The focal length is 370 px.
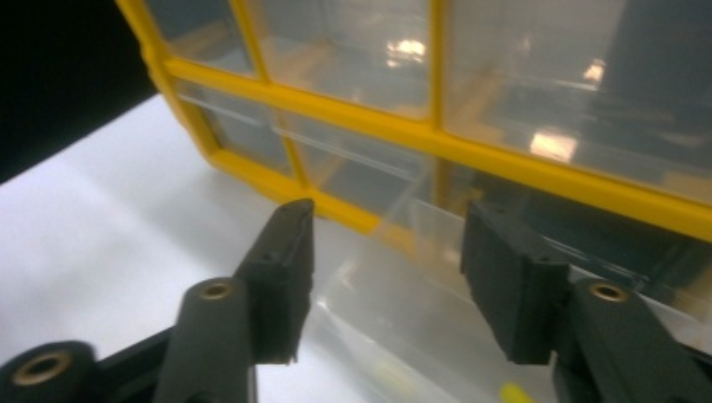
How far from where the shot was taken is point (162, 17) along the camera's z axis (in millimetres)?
272

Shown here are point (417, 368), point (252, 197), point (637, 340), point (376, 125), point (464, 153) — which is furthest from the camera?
point (252, 197)

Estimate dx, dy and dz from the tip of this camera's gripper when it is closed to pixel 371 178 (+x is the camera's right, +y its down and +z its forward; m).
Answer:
(0.002, -0.022, 0.136)

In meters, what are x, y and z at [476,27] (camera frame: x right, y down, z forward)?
(0.046, -0.066, 0.137)

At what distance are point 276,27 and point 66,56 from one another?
1.303ft

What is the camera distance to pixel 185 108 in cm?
32.6

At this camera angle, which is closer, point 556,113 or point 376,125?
point 556,113

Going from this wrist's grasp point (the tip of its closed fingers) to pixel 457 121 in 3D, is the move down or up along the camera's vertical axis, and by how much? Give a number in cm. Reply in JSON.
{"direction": "up", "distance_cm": 4.3}

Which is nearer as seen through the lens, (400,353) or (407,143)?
(407,143)

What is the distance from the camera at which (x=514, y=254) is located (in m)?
0.08

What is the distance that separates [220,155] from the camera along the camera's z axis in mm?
359

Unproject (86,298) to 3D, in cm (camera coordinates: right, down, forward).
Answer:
(-21.9, 7.9, 29.6)

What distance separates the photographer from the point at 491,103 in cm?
15.2

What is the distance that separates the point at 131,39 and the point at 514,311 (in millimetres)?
580

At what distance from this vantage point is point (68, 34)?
0.43m

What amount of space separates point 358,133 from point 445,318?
13.1 cm

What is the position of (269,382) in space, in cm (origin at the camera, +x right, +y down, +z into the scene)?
(-5.4, 11.3, 22.7)

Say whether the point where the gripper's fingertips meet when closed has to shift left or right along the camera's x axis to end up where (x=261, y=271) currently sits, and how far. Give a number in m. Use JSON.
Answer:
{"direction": "left", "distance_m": 0.027}

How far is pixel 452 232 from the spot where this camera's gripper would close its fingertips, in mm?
75

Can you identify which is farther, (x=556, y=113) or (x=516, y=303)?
(x=556, y=113)

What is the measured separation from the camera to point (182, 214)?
0.34 meters

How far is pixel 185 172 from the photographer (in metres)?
0.39

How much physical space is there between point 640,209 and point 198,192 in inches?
13.64

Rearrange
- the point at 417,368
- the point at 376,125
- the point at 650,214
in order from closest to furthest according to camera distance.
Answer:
1. the point at 650,214
2. the point at 376,125
3. the point at 417,368

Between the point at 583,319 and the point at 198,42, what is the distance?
0.935 ft

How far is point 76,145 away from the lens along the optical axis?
1.516ft
